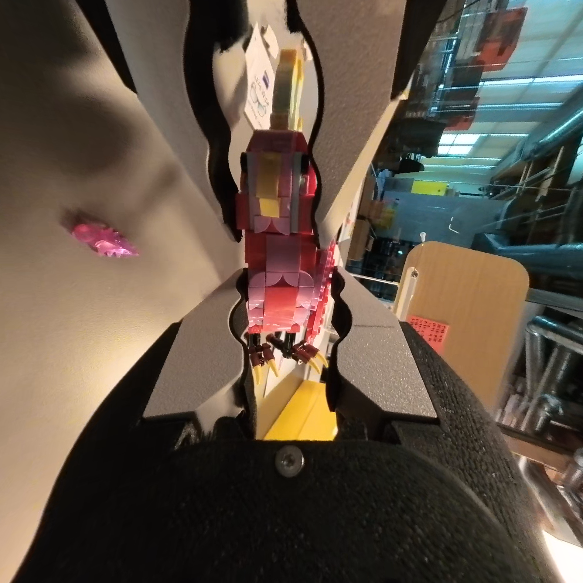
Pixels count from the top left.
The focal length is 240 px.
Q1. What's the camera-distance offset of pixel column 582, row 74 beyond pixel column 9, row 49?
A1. ~3.55 m.

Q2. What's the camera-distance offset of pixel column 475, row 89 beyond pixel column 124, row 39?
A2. ~3.76 m.

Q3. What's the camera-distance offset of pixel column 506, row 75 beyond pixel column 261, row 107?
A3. ~3.69 m.

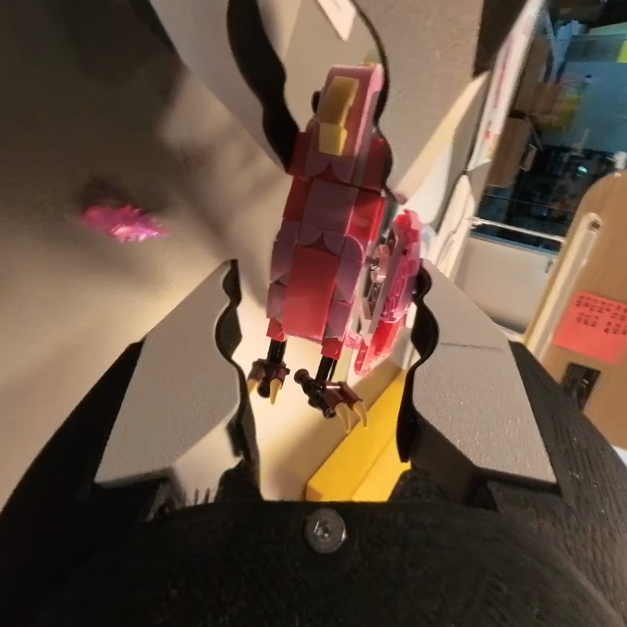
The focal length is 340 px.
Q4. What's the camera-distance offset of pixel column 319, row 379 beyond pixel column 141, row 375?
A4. ~0.06 m.

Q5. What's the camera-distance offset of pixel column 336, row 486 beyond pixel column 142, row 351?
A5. ~0.30 m.

